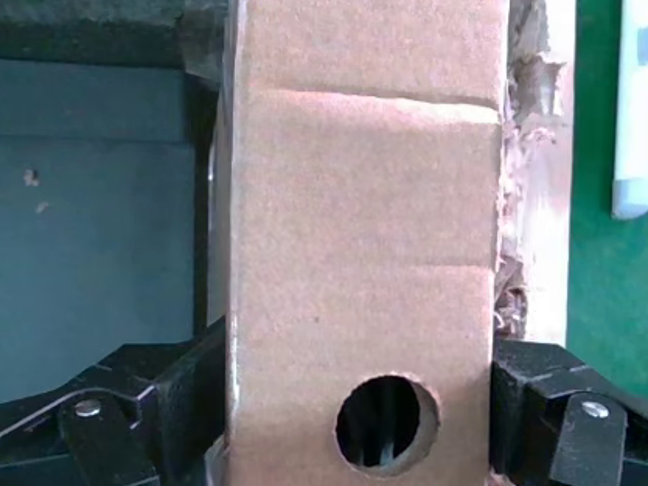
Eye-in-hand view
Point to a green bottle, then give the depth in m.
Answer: I don't see a green bottle.
